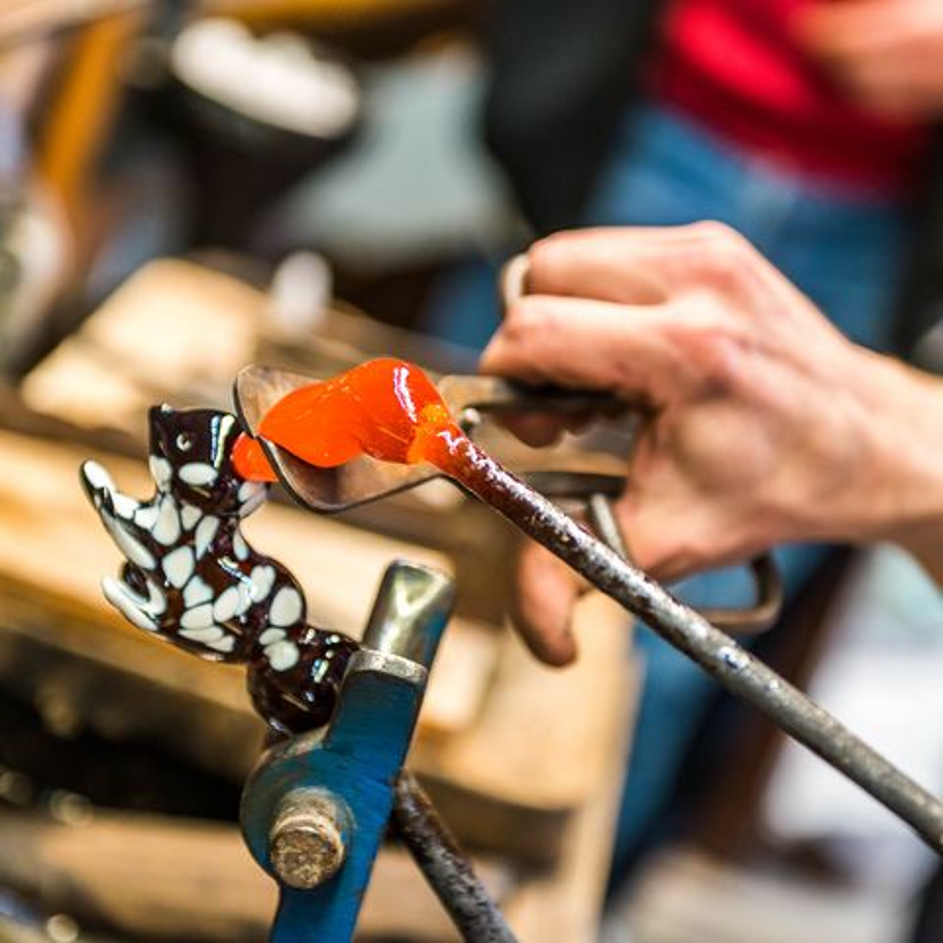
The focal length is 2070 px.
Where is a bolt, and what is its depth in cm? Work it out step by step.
Pixel: (307, 839)
Endpoints: (299, 888), (317, 790)
Size in the image = √((317 - 299)² + (888 - 790)²) = 100 px
Real size ≈ 3.6 cm
Depth = focal length · real size / size in the image = 2070 · 3.6 / 100 = 74.5 cm
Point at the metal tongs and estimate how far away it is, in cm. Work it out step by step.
Pixel: (525, 464)
Endpoints: (234, 393), (773, 562)
Size in the image = √((773 - 234)² + (562 - 393)²) = 565 px
Real size ≈ 22.8 cm
Depth = focal length · real size / size in the image = 2070 · 22.8 / 565 = 83.5 cm
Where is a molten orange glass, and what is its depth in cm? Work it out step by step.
Pixel: (358, 421)
Endpoints: (234, 450), (444, 405)
Size in the image = √((444 - 234)² + (450 - 405)²) = 215 px
Real size ≈ 7.7 cm
Depth = focal length · real size / size in the image = 2070 · 7.7 / 215 = 74.1 cm
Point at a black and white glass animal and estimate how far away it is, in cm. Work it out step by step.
Pixel: (215, 568)
Endpoints: (152, 407), (313, 725)
Size in the image = √((313 - 152)² + (725 - 407)²) = 356 px
Real size ≈ 13.0 cm
Depth = focal length · real size / size in the image = 2070 · 13.0 / 356 = 75.6 cm
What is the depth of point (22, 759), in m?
1.136
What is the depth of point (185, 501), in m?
0.747
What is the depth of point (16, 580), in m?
1.161
